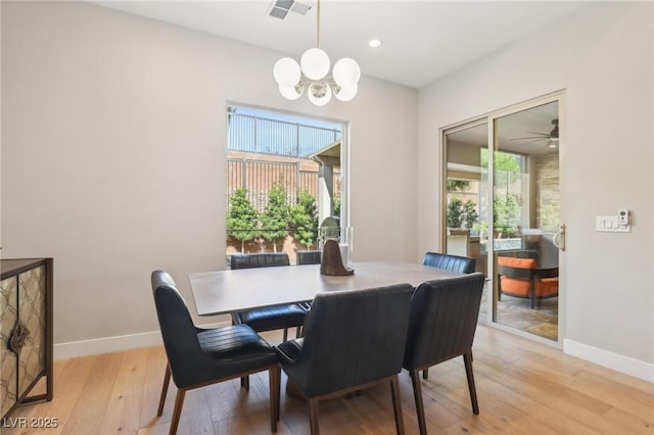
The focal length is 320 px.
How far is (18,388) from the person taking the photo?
1.73 m

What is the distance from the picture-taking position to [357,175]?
396 cm

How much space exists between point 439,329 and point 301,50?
10.2 ft

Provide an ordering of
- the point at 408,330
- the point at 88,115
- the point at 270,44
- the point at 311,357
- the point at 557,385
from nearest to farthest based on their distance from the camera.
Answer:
the point at 311,357, the point at 408,330, the point at 557,385, the point at 88,115, the point at 270,44

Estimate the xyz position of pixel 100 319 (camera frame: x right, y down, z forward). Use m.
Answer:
(-1.94, 0.87, 2.74)

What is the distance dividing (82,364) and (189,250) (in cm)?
117

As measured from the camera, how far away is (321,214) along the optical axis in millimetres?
3998

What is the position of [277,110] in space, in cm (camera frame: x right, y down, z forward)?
(-55, -118, 354)

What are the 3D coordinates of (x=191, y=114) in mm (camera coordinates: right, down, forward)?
(-1295, -982, 3068)

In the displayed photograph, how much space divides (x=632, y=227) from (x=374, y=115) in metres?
2.73

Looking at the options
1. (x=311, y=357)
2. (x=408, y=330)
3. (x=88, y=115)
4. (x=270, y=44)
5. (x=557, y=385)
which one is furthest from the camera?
(x=270, y=44)

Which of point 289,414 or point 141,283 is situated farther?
point 141,283

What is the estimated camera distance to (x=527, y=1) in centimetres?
265

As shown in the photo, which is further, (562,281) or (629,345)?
(562,281)

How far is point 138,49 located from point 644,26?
13.3ft

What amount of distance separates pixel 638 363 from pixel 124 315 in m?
4.10

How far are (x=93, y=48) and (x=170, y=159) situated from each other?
106 centimetres

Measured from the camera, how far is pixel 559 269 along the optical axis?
288 cm

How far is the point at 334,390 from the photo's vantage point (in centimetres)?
146

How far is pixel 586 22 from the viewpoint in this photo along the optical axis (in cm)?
269

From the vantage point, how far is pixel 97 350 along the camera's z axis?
2715mm

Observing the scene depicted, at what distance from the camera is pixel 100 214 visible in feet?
8.95
